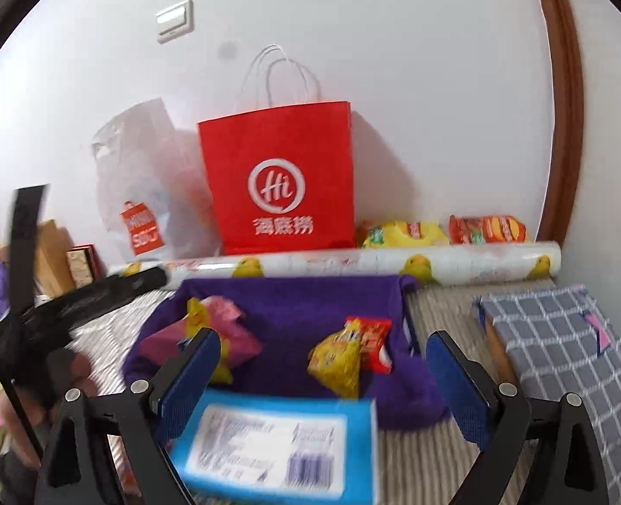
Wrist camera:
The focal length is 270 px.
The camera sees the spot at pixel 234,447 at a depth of 151 mm.
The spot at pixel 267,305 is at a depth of 381 mm.
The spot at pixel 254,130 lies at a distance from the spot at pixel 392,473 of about 432 mm.
